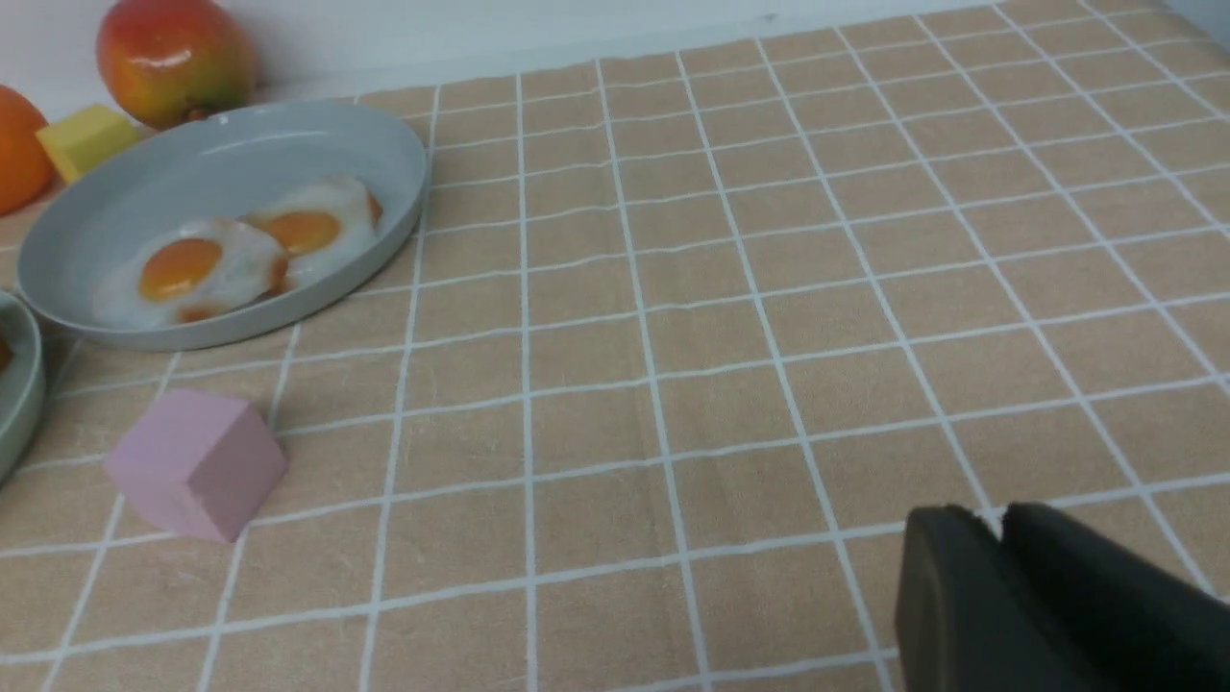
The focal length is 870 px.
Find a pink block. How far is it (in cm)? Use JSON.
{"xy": [198, 462], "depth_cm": 27.0}
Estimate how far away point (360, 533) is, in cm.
28.5
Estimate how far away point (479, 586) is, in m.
0.267
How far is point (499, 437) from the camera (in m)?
0.310
